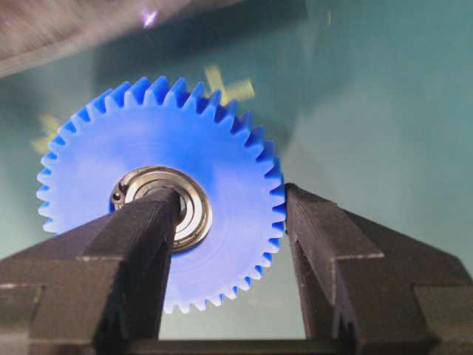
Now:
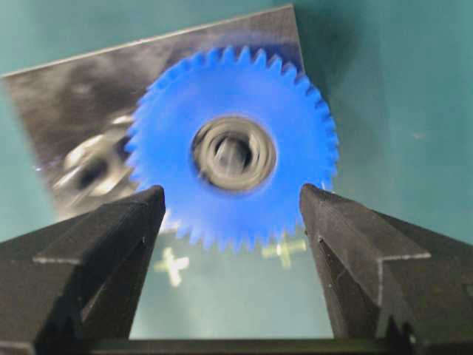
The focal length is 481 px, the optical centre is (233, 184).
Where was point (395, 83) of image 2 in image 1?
out of view
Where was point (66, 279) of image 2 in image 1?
on the gripper
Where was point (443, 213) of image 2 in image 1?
[457, 26]
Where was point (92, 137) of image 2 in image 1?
out of view
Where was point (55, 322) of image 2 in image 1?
on the gripper
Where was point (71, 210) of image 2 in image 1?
out of view
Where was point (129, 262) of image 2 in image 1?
on the gripper
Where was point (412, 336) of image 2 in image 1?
on the gripper
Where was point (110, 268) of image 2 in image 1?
on the gripper
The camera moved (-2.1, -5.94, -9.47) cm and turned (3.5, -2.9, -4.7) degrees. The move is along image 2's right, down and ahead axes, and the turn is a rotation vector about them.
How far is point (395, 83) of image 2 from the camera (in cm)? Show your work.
Match in image 1: out of view, so can't triangulate
Estimated depth ≈ 25.5 cm
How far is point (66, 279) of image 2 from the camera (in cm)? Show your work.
Match in image 1: it moves with the camera, so can't triangulate
Estimated depth ≈ 8.5 cm
